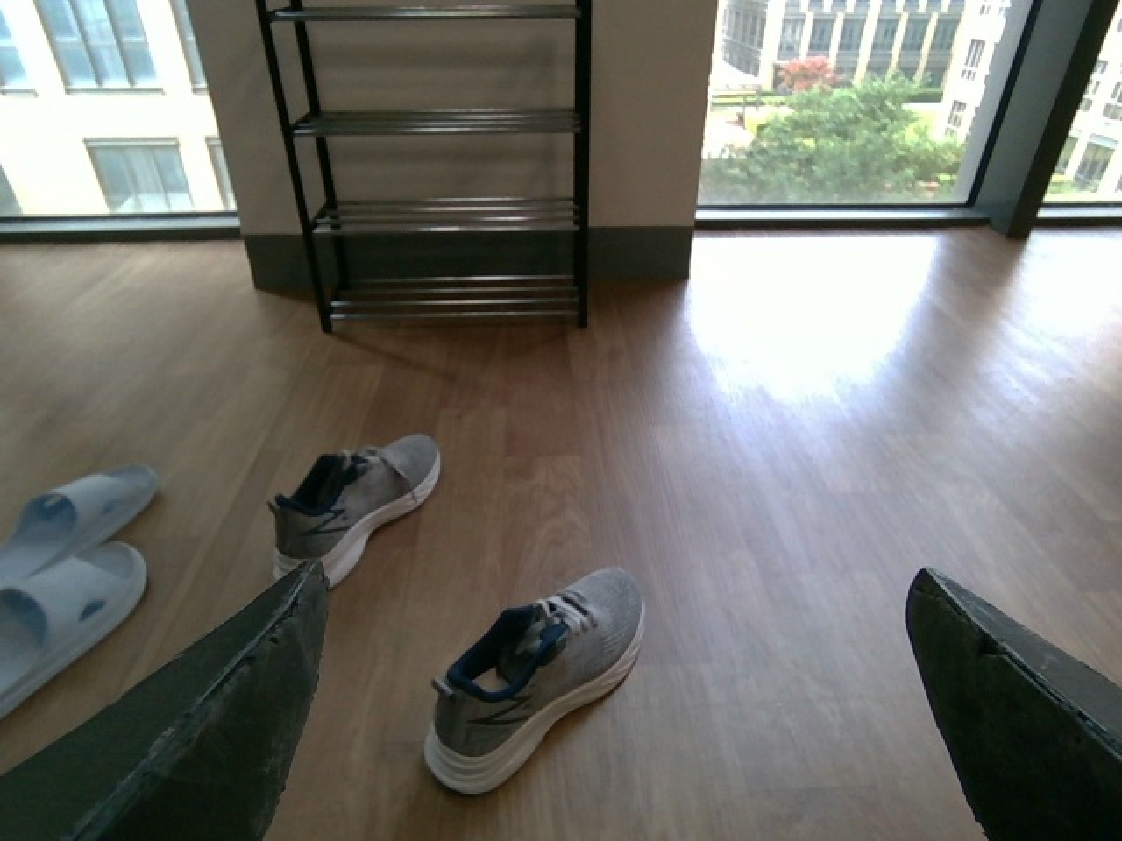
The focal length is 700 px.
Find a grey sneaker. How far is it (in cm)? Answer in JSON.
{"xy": [558, 652], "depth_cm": 57.5}
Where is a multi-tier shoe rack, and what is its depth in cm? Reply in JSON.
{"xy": [340, 281], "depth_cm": 145.7}
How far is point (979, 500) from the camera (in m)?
0.875
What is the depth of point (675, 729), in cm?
62.0
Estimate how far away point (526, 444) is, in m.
0.979
